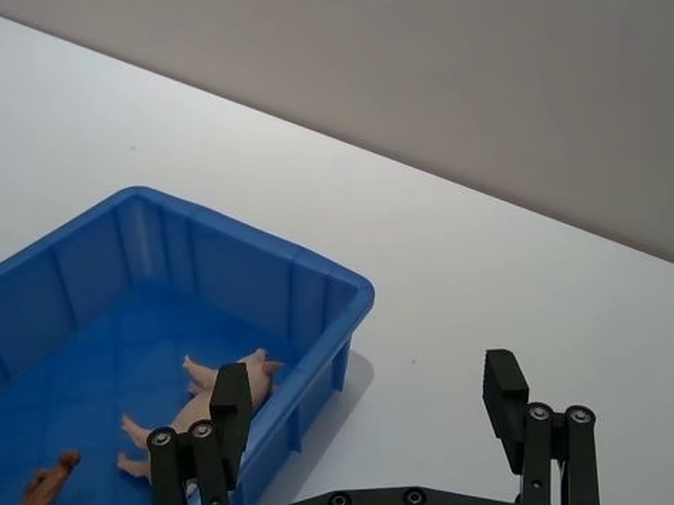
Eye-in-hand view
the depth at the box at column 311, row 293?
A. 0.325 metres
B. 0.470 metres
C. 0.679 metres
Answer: A
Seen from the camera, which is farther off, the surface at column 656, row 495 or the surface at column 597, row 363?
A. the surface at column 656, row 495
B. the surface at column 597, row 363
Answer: B
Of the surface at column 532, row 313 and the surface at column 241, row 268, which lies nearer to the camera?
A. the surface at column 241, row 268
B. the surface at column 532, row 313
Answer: A
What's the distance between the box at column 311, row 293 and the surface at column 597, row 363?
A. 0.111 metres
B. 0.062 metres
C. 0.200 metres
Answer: C
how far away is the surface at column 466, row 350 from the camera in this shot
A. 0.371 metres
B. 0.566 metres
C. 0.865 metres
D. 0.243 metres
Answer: A
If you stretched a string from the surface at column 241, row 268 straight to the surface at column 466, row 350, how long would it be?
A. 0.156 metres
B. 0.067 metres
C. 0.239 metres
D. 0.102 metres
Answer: A
